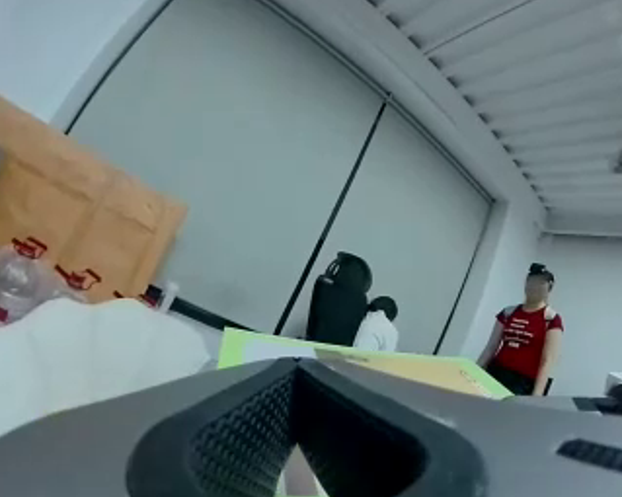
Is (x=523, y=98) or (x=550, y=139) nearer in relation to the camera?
(x=523, y=98)

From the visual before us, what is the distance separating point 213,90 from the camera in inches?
62.82

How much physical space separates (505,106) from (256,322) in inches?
102.10

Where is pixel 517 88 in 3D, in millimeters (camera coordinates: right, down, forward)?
(1622, -1202, 1836)

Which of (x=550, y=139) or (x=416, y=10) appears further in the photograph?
(x=550, y=139)

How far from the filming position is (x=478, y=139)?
2.376 m

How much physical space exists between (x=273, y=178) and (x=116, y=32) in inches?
49.45

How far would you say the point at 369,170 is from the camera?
7.067ft

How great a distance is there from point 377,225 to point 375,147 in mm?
604

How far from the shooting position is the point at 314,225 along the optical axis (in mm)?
1992

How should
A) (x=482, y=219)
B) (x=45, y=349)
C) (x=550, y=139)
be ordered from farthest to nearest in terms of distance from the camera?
1. (x=482, y=219)
2. (x=550, y=139)
3. (x=45, y=349)

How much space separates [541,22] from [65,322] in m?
2.755

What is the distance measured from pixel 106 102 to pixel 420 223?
2.449 meters

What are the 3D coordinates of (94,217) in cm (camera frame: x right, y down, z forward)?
(-101.3, -13.1, 117.7)

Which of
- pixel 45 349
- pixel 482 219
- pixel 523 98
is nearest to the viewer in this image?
pixel 45 349

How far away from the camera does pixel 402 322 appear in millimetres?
2448

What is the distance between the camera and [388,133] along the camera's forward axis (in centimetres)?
221.6

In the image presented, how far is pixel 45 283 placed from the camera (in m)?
0.920

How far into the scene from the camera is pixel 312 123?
191.5 centimetres

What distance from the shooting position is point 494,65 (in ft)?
5.748

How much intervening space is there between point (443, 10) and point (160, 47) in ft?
6.114

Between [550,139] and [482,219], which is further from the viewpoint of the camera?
[482,219]

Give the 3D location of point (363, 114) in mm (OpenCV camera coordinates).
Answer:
(411, -1023, 2093)
